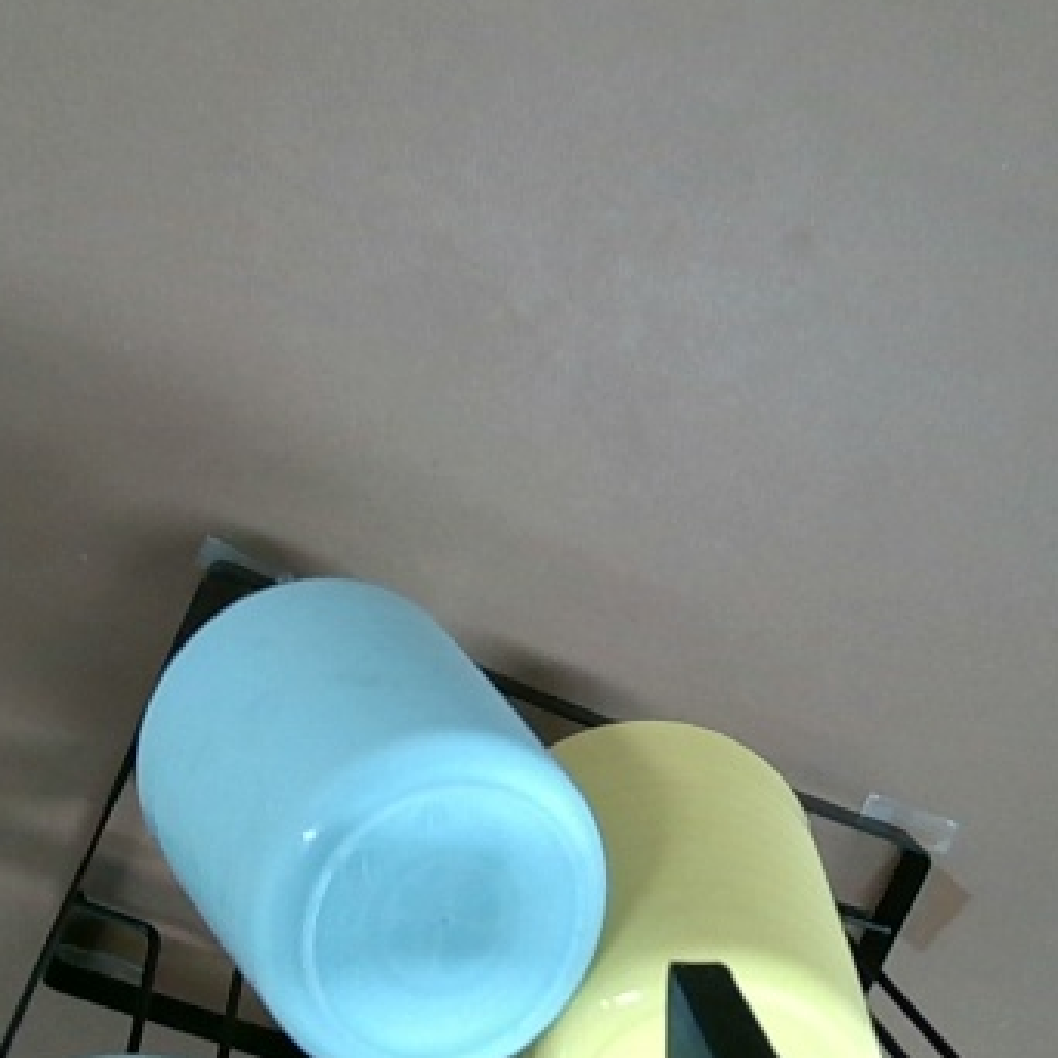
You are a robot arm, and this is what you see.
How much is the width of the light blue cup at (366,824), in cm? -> 6.1 cm
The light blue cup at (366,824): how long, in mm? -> 95 mm
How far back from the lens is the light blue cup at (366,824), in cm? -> 18.5 cm
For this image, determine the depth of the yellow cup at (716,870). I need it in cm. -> 22.6 cm
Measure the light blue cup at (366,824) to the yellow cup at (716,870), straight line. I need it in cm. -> 7.9 cm
